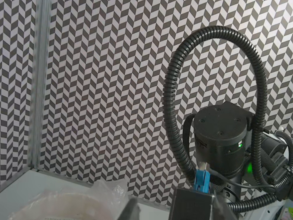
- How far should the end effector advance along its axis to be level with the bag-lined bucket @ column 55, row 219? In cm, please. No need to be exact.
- roughly 18 cm
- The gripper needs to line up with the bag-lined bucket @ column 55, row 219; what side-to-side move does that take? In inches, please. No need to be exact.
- left by 9 in
